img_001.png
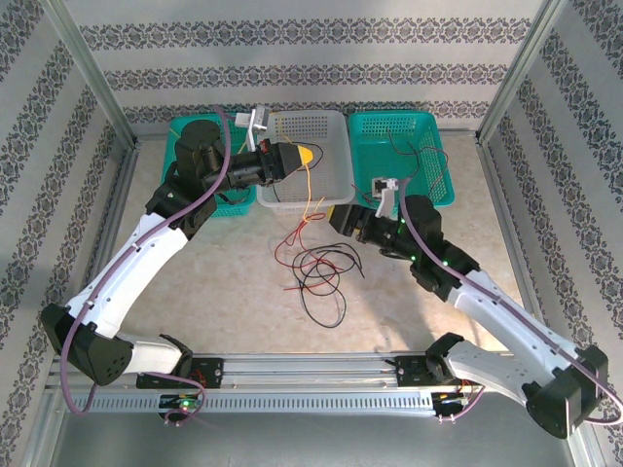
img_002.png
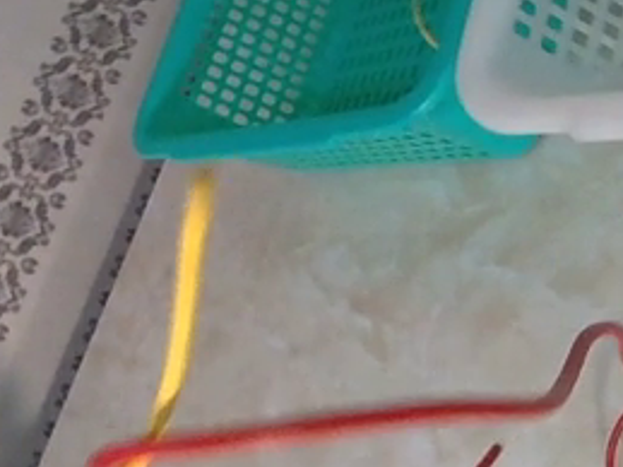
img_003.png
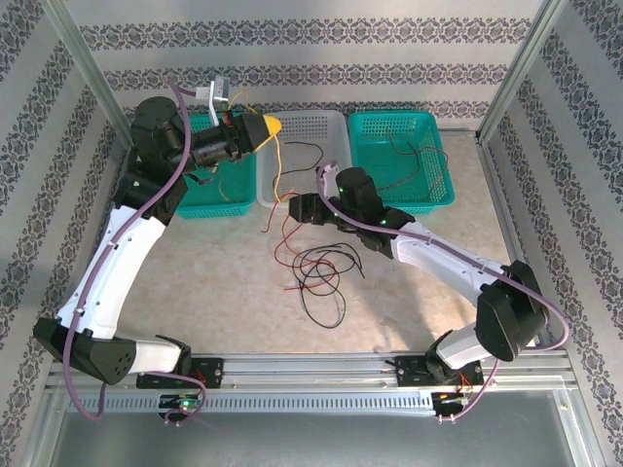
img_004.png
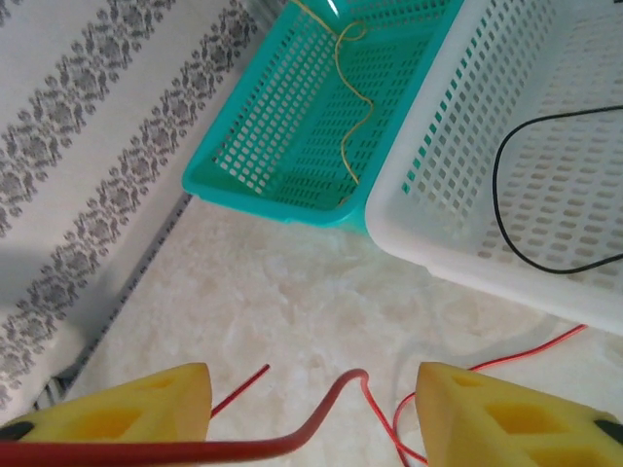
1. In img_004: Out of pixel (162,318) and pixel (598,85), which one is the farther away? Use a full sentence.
Between pixel (162,318) and pixel (598,85), the object deeper in the scene is pixel (162,318).
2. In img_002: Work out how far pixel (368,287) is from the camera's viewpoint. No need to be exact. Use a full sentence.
Measured from the camera, pixel (368,287) is 53cm away.
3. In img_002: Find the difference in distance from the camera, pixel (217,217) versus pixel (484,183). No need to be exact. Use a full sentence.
Along the optical axis, pixel (217,217) is offset behind pixel (484,183) by 18cm.
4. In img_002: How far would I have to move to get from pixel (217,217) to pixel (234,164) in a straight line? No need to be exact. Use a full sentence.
As the crow flies, pixel (217,217) to pixel (234,164) is 4cm.
